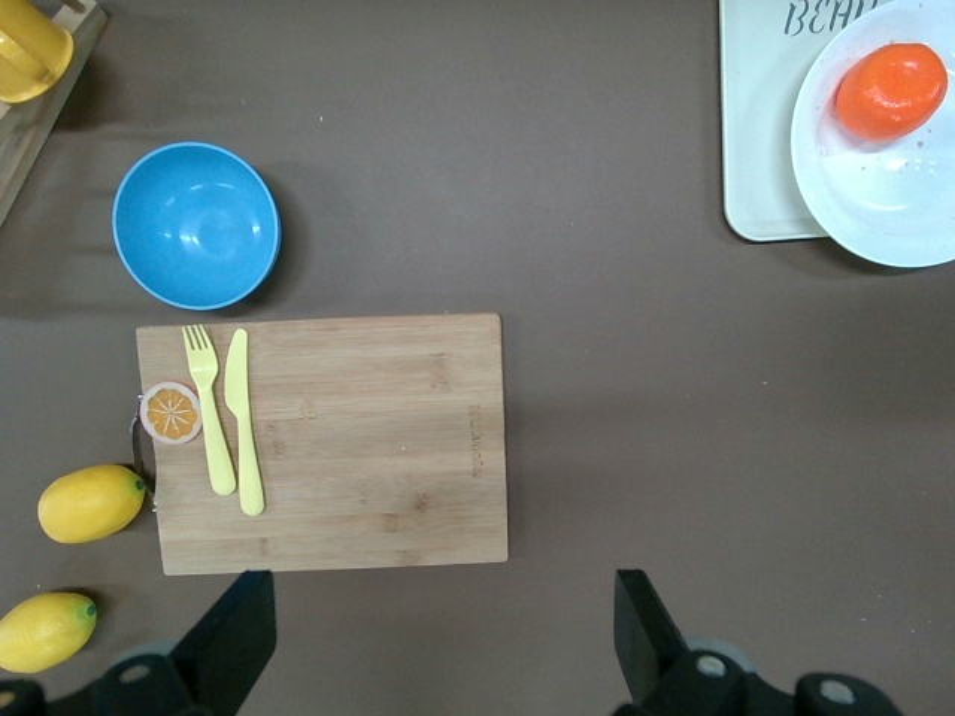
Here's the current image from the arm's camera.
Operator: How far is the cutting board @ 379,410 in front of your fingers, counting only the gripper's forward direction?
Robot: About 36.9 cm.
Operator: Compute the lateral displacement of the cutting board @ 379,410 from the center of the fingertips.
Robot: 8.5 cm left.
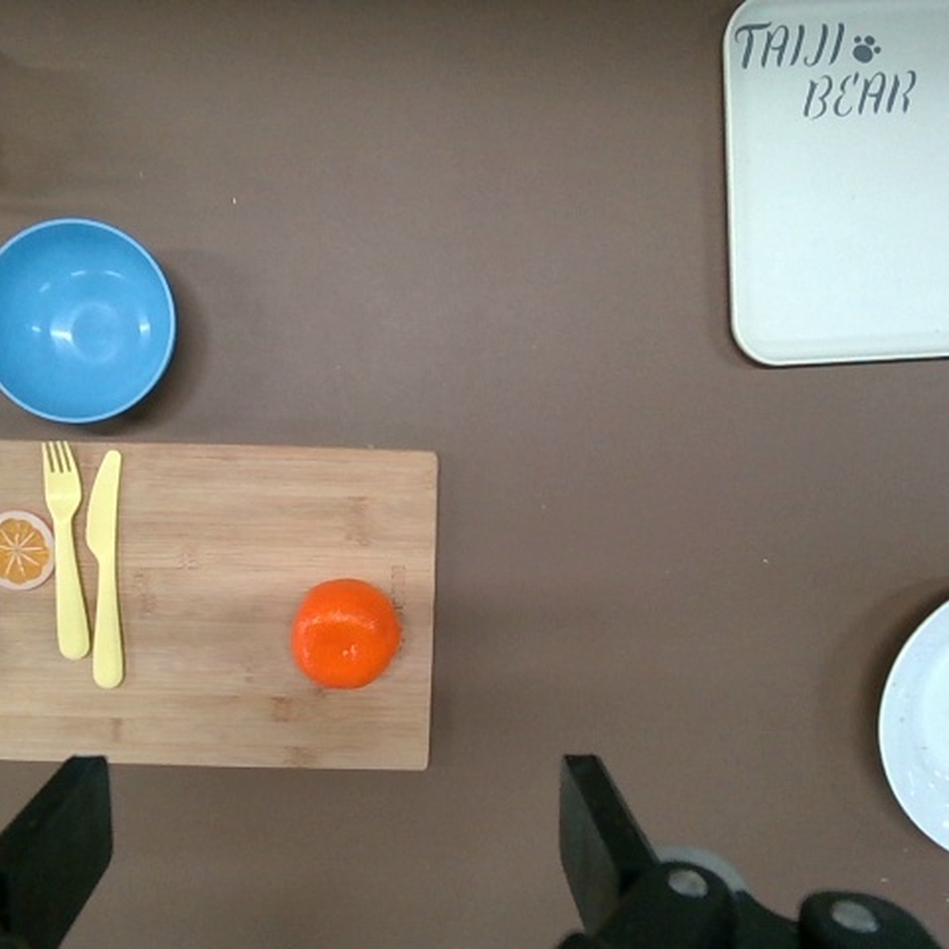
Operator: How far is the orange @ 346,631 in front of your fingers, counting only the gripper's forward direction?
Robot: About 33.1 cm.
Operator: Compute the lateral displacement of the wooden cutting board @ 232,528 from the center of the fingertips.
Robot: 10.2 cm left.
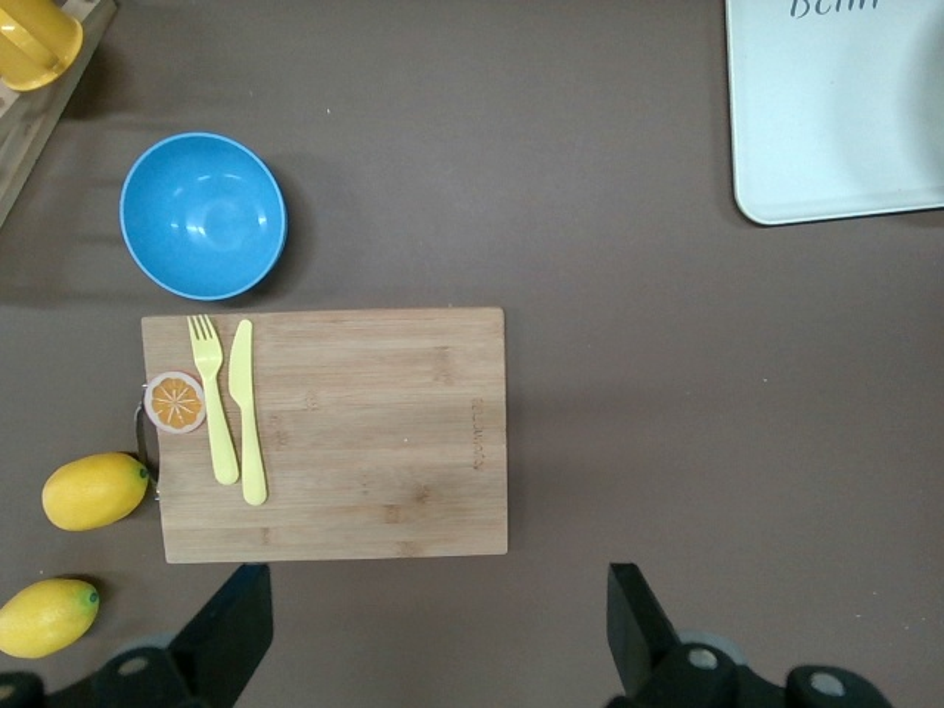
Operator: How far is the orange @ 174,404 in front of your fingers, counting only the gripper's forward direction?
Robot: About 35.8 cm.
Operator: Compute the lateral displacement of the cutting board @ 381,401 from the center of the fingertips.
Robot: 7.9 cm left.
